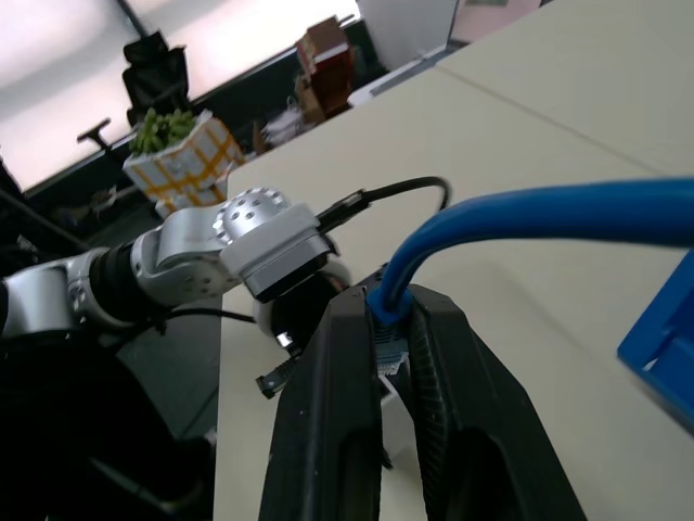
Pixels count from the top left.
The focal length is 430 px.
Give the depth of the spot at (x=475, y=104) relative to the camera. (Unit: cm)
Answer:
Seen from the camera, the spot at (x=475, y=104) lies at a depth of 53.0 centimetres.
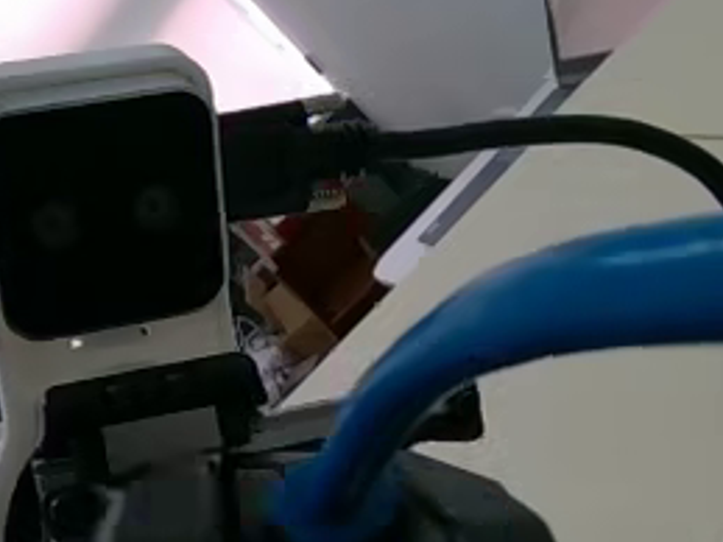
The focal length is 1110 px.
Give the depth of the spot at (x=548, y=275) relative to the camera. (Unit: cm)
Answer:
Seen from the camera, the spot at (x=548, y=275) lies at a depth of 6.5 centimetres.
